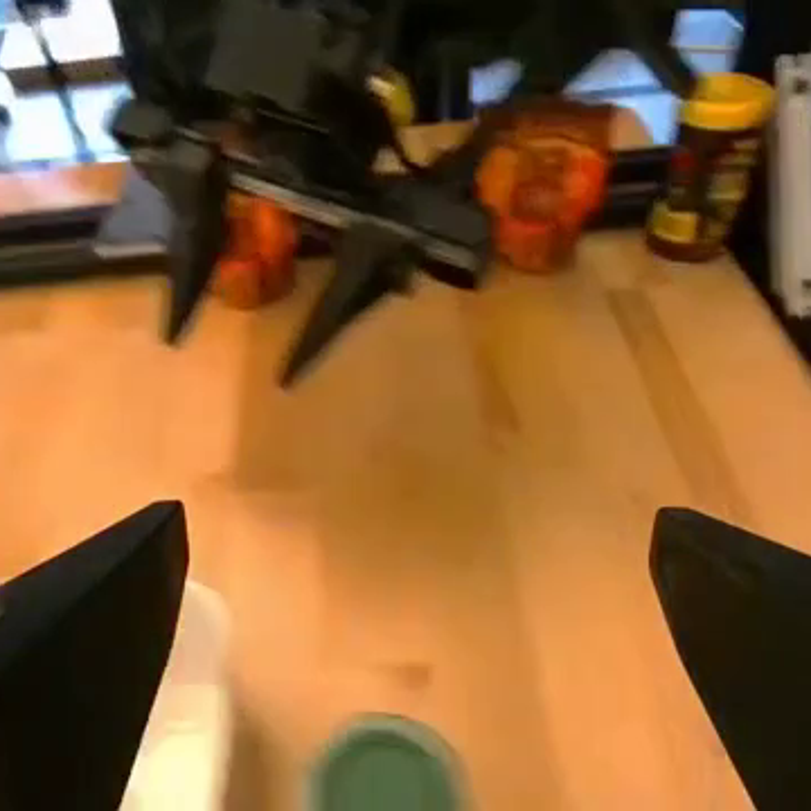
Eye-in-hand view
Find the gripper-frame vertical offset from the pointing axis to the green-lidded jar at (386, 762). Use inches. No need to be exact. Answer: Down by 4 inches.
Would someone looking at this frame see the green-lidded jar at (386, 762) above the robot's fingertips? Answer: No.
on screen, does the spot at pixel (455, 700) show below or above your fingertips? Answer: Below.
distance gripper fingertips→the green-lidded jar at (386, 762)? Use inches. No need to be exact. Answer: Approximately 4 inches.
